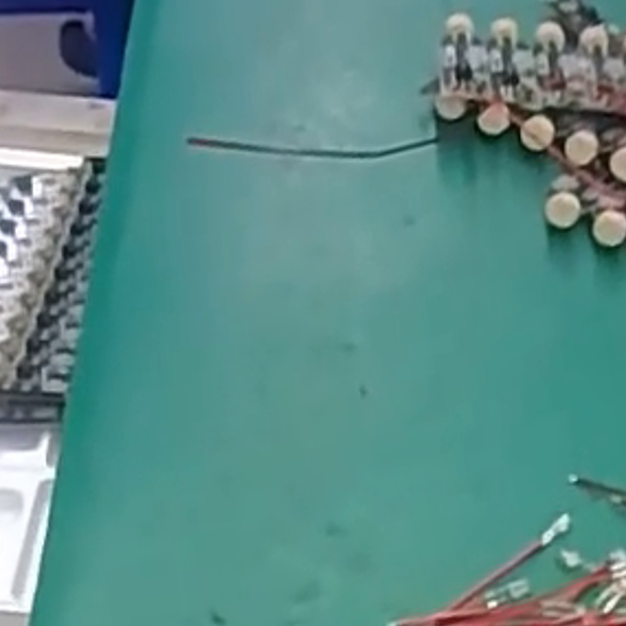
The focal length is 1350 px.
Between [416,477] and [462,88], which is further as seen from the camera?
[462,88]

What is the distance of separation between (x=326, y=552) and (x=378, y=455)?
35mm

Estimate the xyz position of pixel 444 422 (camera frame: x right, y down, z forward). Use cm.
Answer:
(3.6, 3.0, 36.7)

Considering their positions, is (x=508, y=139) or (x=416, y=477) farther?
(x=508, y=139)

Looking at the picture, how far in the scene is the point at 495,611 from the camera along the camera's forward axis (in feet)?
1.06

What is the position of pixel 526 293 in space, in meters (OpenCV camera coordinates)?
(0.063, -0.006, 0.394)

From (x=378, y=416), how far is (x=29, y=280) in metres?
0.32

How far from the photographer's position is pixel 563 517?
13.42 inches

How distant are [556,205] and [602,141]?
0.107 feet

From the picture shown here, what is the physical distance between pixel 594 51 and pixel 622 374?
0.13m

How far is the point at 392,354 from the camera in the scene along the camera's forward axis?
382 millimetres

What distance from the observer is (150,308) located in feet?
1.27

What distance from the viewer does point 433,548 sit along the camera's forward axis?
0.34 metres

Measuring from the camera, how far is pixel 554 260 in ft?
1.32

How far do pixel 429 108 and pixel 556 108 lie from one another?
0.05 metres

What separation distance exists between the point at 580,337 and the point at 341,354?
7.0 centimetres

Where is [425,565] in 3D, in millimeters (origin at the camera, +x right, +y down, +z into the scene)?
(28, 63, 334)

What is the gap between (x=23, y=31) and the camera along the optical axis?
1497 mm

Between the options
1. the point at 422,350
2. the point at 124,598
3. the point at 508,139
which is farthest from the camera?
the point at 508,139

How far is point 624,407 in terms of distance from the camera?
36.5 cm

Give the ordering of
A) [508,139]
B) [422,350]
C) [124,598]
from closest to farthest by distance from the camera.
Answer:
[124,598]
[422,350]
[508,139]

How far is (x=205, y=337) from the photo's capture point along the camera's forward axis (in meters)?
0.38
